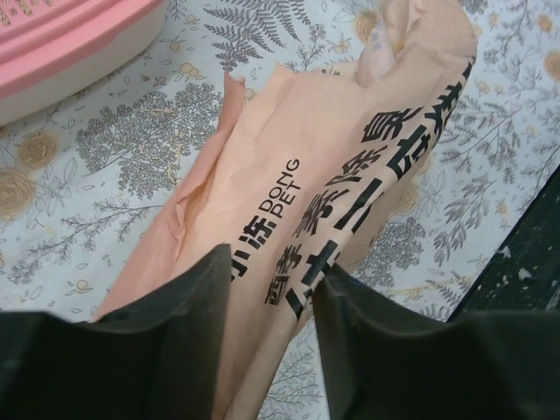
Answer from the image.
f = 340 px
> From the wrist camera view, how far is the bag seen at <304, 168> from the fingertips? Measure in inches.
~1.6 inches
